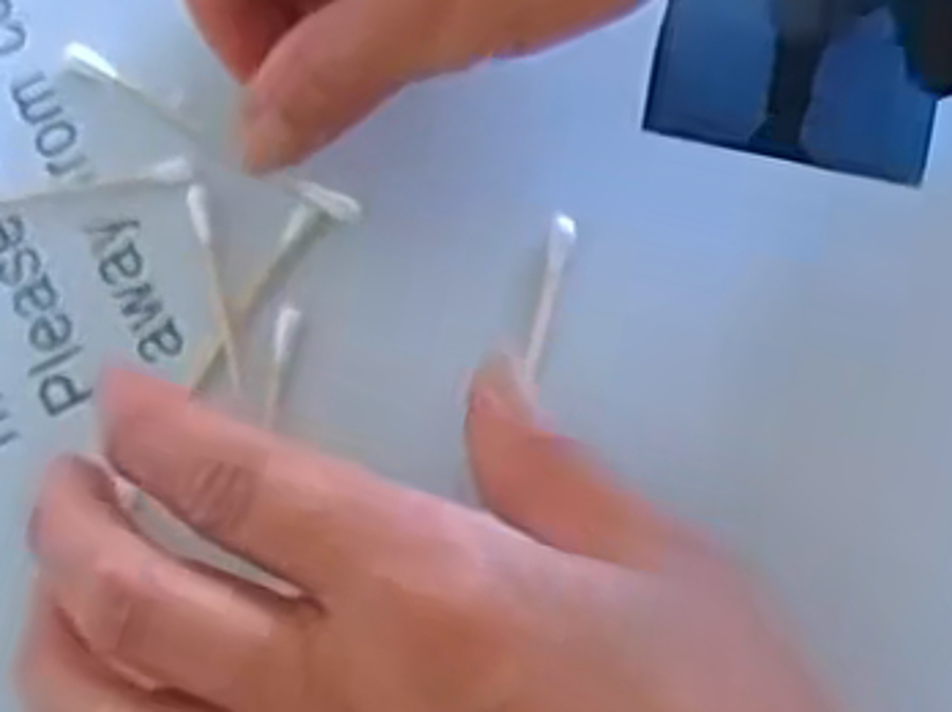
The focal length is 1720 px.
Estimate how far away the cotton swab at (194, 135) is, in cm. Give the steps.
Endpoints: (63, 61), (345, 224)
Real size ≈ 6.8 cm
Apparent size = √((345 − 63)² + (224 − 61)²) = 326 px
Distance from the camera = focal length × real size ÷ apparent size = 1720 × 6.8 ÷ 326 = 35.9 cm
